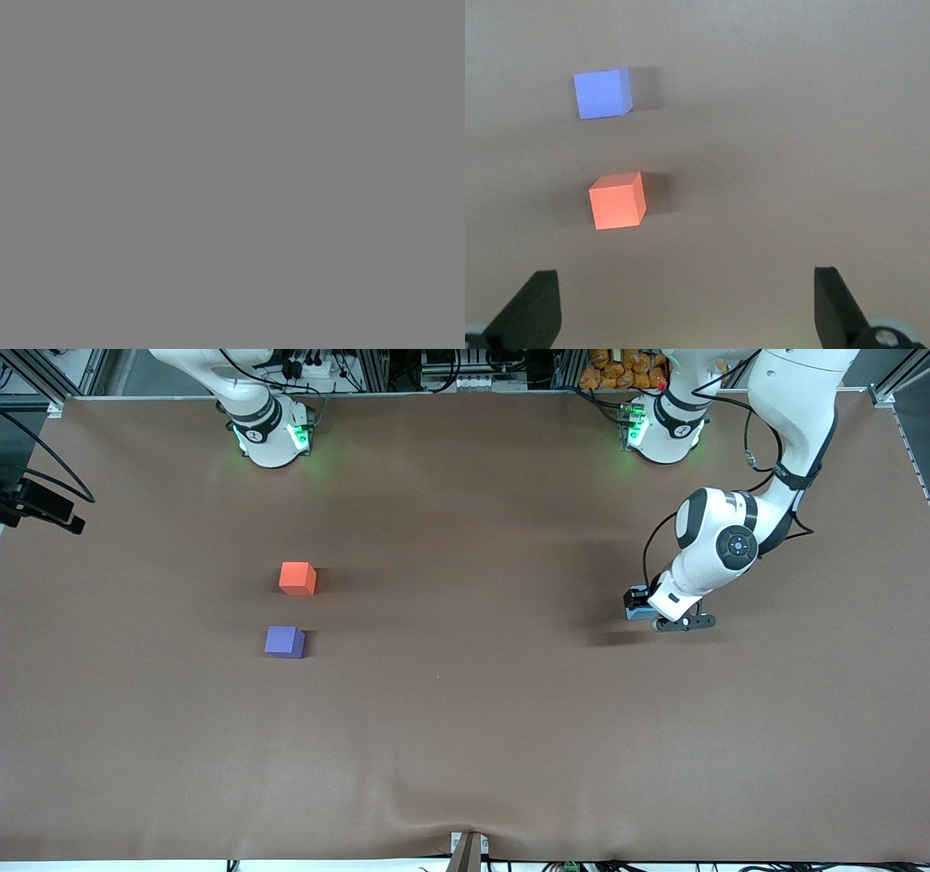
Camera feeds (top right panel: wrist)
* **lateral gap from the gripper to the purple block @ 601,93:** Left by 13 centimetres
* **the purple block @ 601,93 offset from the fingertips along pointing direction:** 41 centimetres
